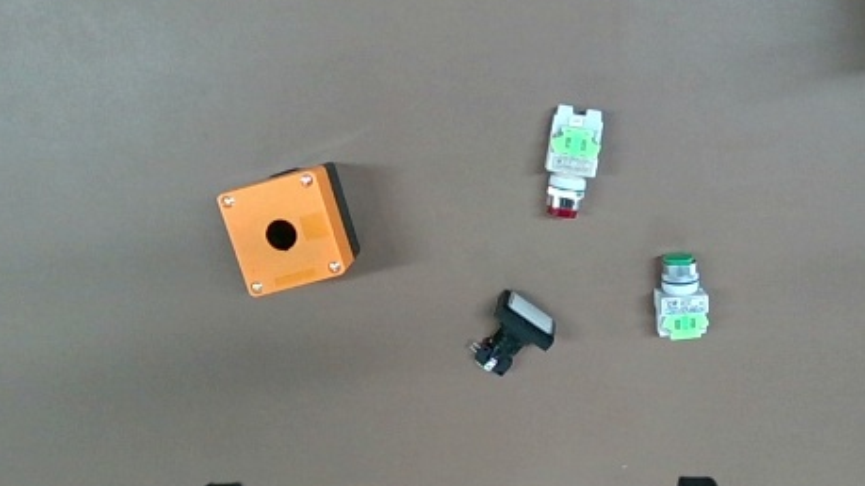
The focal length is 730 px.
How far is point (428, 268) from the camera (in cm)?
58.0
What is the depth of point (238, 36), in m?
0.543
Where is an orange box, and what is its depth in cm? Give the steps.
Pixel: (291, 230)
Edges: (235, 249), (348, 212)
Size in the image = √((348 − 235)² + (249 − 212)²) = 119 px
Physical size ≈ 8.3 cm
Distance = focal length × physical size / size in the image = 730 × 8.3 / 119 = 50.9 cm
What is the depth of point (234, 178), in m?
0.563
